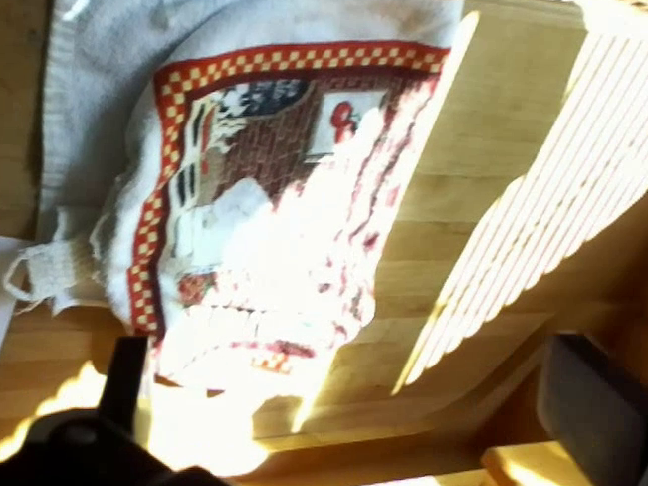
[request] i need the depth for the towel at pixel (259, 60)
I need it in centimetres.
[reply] About 49.8 cm
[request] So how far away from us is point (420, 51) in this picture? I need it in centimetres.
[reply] About 54.3 cm
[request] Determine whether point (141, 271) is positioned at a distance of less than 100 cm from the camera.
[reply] Yes
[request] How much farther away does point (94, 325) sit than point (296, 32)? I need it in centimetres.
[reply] About 8.1 cm
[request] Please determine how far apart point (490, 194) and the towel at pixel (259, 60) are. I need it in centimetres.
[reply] About 28.3 cm
